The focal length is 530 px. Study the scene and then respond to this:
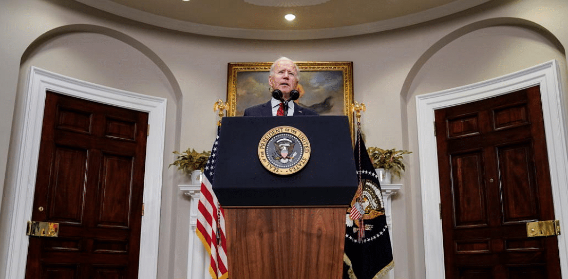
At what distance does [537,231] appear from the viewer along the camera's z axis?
4646 mm

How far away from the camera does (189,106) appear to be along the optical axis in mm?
5832

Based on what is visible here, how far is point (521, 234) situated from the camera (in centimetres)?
476

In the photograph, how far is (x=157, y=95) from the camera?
19.2 ft

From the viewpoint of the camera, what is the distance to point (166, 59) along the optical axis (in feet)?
19.3

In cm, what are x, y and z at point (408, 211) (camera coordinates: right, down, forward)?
(128, 75, 546)

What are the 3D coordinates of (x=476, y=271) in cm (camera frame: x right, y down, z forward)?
(183, 125, 502)

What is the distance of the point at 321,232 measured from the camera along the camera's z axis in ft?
6.89

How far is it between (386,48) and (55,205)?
12.4 feet

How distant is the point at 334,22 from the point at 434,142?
1.70 metres

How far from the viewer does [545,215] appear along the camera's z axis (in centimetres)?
463

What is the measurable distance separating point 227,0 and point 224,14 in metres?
0.30

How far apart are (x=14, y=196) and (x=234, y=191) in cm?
340

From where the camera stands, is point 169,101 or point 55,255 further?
point 169,101

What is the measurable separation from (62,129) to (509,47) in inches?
175

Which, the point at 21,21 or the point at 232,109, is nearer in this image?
the point at 21,21

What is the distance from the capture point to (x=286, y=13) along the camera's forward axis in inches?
223

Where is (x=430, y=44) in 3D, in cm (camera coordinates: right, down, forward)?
(157, -101, 566)

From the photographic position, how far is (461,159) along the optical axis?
17.6 feet

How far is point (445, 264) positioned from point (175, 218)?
2778 millimetres
